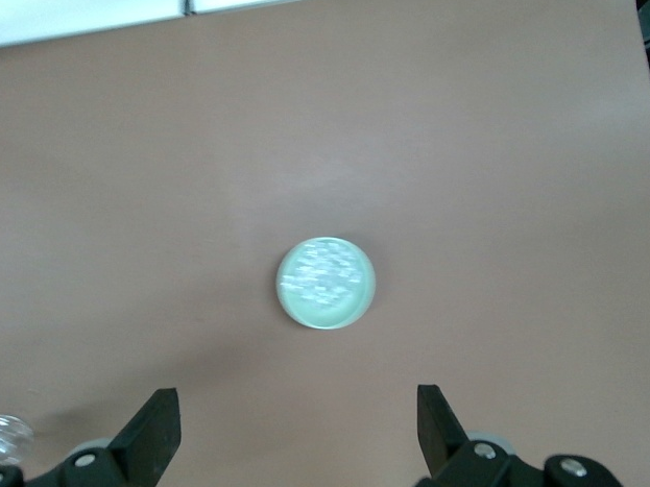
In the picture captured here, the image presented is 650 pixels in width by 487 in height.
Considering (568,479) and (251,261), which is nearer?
(568,479)

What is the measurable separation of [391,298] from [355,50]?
39.9 cm

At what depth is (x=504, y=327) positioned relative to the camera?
0.69 m

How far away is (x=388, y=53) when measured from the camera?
25.30 inches

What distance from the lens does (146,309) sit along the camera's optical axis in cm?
60.2

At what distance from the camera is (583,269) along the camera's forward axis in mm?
704

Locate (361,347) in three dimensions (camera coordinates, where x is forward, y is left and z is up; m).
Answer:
(0.651, -0.059, -0.169)

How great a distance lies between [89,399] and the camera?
594 mm

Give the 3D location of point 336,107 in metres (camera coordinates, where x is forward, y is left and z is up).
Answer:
(0.633, -0.018, 0.212)

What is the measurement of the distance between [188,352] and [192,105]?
1.225 ft

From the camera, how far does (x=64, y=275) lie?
58.5 cm

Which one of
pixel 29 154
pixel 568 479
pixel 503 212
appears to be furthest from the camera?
pixel 503 212

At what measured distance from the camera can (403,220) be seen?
25.75 inches

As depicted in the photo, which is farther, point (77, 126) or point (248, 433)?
point (248, 433)

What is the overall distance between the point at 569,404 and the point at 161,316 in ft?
2.33

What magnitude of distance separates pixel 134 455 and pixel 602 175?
82.1cm

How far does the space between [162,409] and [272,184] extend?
513 millimetres

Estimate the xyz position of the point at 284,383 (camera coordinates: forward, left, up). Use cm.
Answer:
(63.5, 6.4, -22.1)

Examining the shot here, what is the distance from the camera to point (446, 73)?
65.7cm

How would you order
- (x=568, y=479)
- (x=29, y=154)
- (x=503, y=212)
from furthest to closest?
(x=503, y=212) > (x=29, y=154) > (x=568, y=479)

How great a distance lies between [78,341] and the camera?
0.59 m

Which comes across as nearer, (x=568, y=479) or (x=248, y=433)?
(x=568, y=479)

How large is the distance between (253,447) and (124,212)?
41.3 centimetres
